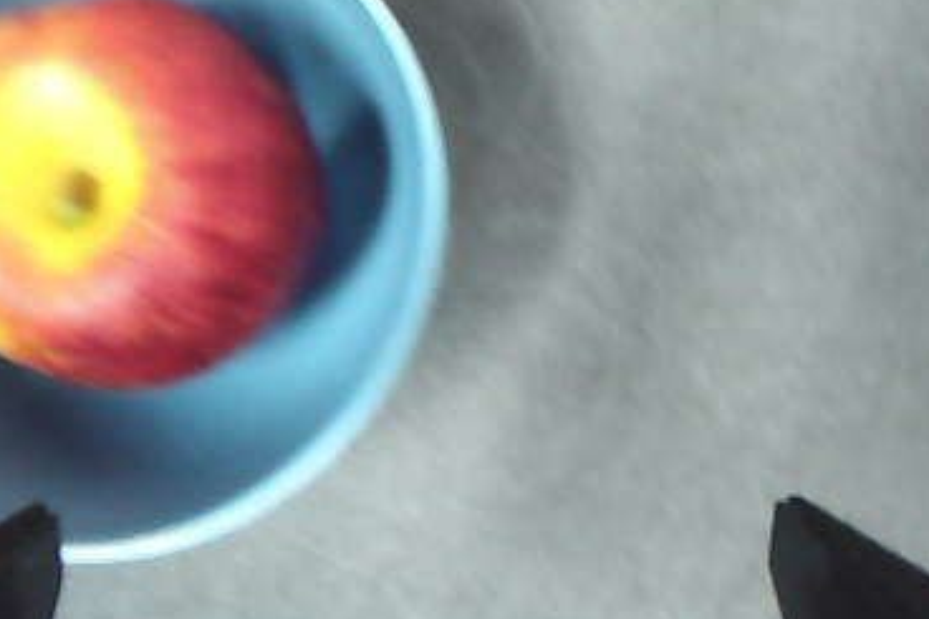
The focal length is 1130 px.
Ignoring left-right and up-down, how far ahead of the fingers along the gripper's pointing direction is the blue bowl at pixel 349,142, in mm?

127

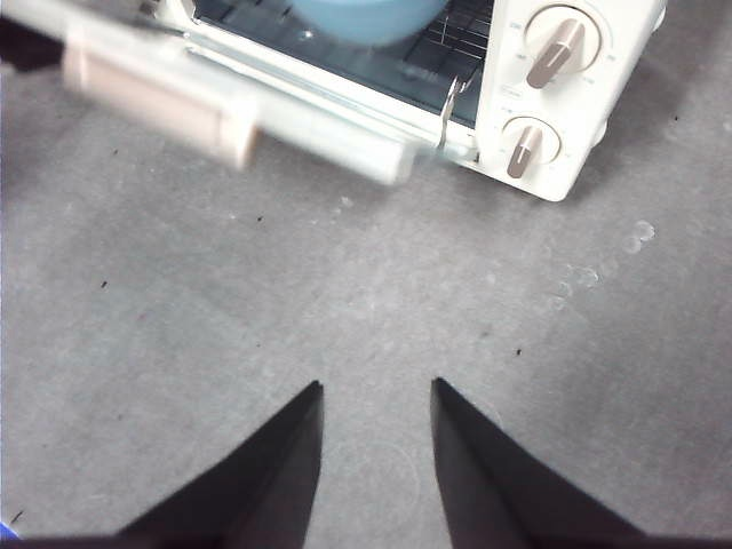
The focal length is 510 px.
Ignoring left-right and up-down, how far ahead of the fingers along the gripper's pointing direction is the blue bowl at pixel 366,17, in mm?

211

